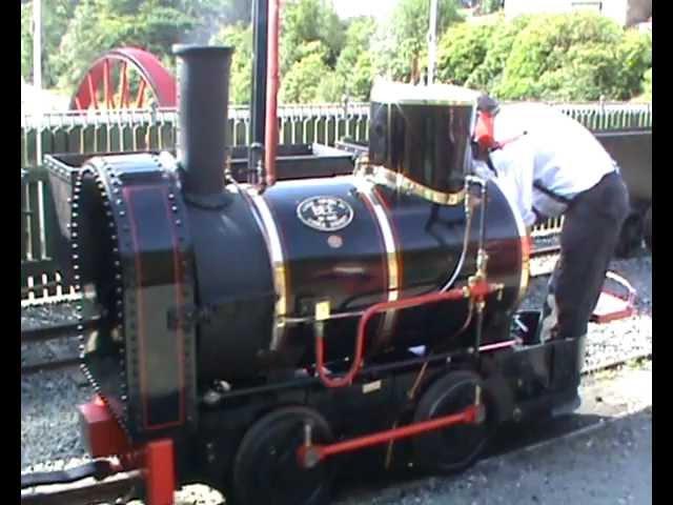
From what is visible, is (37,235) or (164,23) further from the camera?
(164,23)

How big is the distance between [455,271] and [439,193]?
0.40m

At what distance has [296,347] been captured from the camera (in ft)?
14.3

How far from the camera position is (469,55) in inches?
1238

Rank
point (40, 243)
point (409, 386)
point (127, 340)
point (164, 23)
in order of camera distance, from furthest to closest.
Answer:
point (164, 23) > point (40, 243) > point (409, 386) > point (127, 340)

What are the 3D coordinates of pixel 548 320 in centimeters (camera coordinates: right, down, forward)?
(127, 41, 558)

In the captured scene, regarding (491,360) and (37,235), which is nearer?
(491,360)

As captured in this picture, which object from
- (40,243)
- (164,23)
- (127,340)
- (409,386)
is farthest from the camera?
(164,23)

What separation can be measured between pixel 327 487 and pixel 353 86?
2613cm

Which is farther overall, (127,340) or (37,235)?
(37,235)

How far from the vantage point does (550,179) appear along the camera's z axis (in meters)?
5.35

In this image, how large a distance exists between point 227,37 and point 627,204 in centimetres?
2278

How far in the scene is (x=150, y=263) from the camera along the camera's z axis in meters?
3.79

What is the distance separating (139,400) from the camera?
3.87 metres

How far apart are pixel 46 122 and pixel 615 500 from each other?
27.2 ft

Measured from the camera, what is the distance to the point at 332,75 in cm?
3047

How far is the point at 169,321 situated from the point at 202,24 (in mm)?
28850

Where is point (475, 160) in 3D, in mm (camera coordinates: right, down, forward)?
(752, -497, 5027)

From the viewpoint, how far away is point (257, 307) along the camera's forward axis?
4.10m

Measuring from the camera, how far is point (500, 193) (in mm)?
4848

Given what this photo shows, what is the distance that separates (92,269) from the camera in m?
4.33

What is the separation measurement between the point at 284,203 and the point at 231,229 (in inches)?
13.2

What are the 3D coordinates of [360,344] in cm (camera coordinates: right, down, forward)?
(11, 43, 435)
